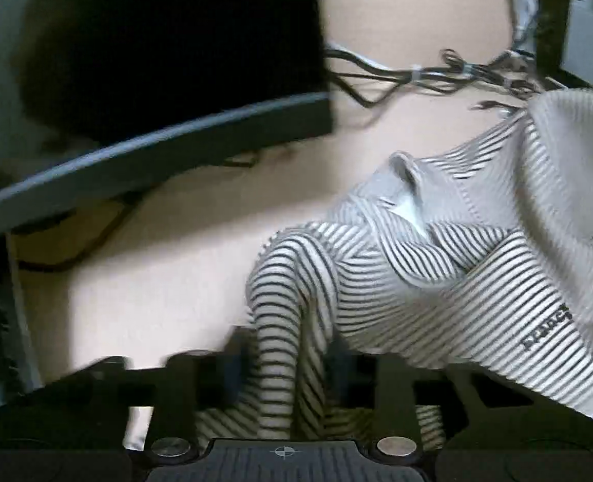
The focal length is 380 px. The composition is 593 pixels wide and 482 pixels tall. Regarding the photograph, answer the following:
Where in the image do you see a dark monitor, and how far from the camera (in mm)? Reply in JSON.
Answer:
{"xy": [128, 32], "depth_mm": 116}

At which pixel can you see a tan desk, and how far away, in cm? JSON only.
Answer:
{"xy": [159, 283], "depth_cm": 22.8}

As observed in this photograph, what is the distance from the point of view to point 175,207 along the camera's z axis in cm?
27.5

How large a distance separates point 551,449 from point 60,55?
0.18m

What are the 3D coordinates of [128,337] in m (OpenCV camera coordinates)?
(-0.096, 0.055, 0.202)

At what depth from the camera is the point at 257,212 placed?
265mm

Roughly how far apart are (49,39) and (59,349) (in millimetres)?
175

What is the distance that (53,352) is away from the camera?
19.4 cm

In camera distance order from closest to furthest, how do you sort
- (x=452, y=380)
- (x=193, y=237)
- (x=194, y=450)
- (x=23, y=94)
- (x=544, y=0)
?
(x=194, y=450) → (x=452, y=380) → (x=23, y=94) → (x=193, y=237) → (x=544, y=0)

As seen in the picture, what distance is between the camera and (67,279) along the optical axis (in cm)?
23.4

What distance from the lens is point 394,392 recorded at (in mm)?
82

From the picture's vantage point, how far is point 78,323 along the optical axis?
209mm

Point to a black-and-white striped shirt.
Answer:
[462,263]

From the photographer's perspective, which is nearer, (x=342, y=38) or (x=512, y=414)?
(x=512, y=414)

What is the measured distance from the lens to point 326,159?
0.987 ft

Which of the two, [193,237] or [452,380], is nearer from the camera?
[452,380]

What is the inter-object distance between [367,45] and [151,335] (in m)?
0.33

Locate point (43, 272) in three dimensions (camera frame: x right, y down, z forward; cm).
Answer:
(-18.4, 2.2, 23.8)

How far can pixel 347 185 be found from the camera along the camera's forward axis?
0.910 feet

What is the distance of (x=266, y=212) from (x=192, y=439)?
208mm
